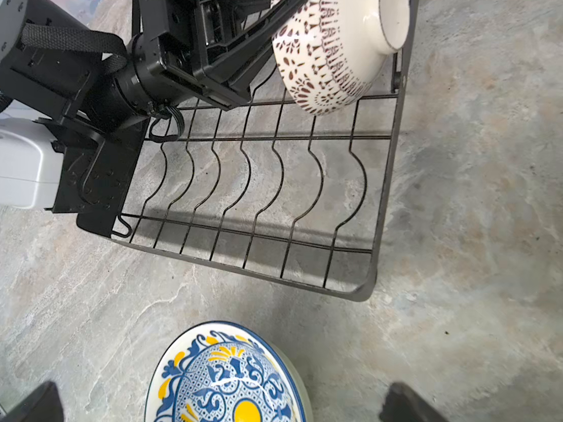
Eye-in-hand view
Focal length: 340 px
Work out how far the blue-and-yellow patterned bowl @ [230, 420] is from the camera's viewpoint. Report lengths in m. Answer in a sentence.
Seen from the camera, the blue-and-yellow patterned bowl @ [230, 420] lies at a depth of 0.262 meters.

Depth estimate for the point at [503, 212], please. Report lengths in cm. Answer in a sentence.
The range from the camera to the point at [503, 212] is 27.9 centimeters.

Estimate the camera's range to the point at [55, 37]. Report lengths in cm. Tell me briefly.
The point at [55, 37] is at a depth of 21.1 centimeters.

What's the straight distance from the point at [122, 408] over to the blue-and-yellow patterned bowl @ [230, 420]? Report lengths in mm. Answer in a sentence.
The real-world distance between the point at [122, 408] and the blue-and-yellow patterned bowl @ [230, 420] is approximately 146 millimeters.

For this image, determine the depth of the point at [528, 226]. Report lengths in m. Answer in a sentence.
From the lens, the point at [528, 226] is about 0.273 meters away.

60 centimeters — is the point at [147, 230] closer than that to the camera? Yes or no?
Yes.

